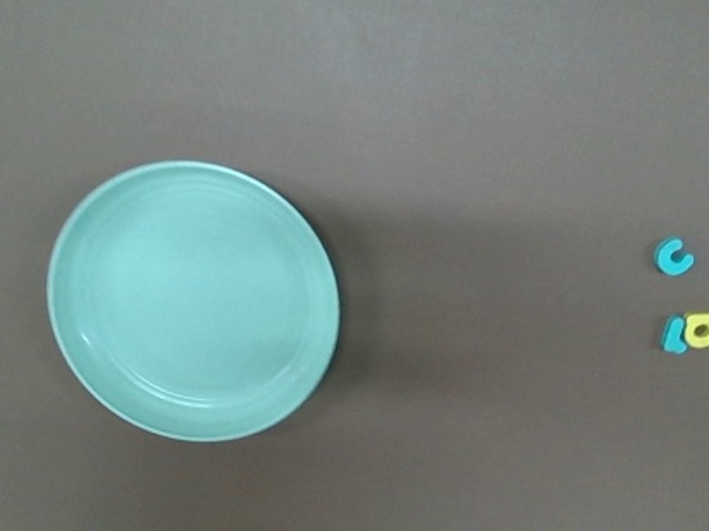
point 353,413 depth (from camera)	0.492 meters
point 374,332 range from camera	0.478 meters
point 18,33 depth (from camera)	0.436 meters
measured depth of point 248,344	0.476 meters
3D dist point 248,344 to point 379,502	0.163 meters
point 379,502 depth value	0.509 meters
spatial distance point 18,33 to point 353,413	0.342 meters
